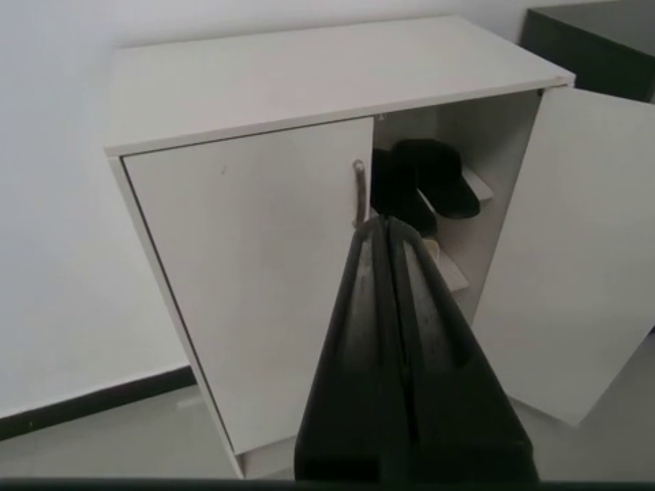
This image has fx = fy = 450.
what depth is the spot at (470, 165) at
Answer:
75.7 centimeters
Is the spot at (264, 187) at a shallower depth than the spot at (274, 377)? (yes/no)
Answer:
yes
Could you check which is nearer to the camera, the spot at (201, 304) or the spot at (276, 100)?
Answer:
the spot at (276, 100)
Taking 40 centimeters as the threshold, is the spot at (505, 248) beyond it from the camera? (yes/no)
Answer:
yes
Give the depth of the spot at (145, 449) relative to the camera.
Answer:
98.4 centimeters
